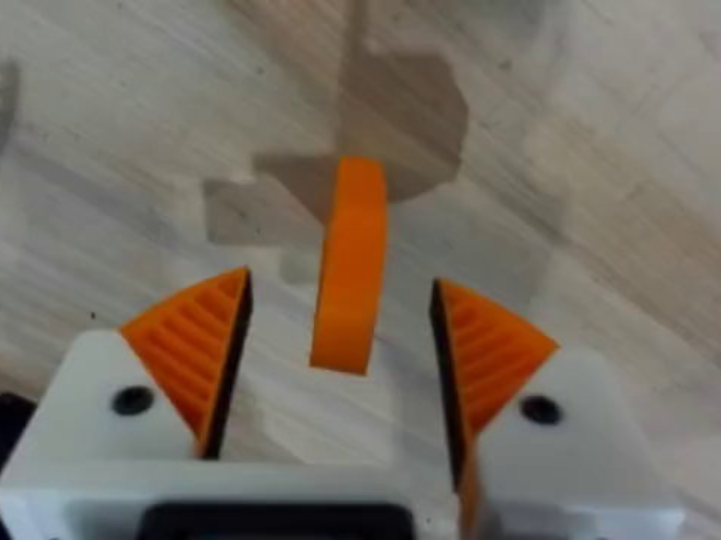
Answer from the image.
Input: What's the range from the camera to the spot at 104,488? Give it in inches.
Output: 4.6 inches from the camera.
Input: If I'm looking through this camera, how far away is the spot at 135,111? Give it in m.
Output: Roughly 0.220 metres.
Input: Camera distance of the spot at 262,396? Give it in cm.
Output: Roughly 32.4 centimetres.
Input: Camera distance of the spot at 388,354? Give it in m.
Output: 0.304 metres, roughly.
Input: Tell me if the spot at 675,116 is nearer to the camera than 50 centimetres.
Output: Yes.
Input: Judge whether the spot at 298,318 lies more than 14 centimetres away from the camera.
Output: Yes.
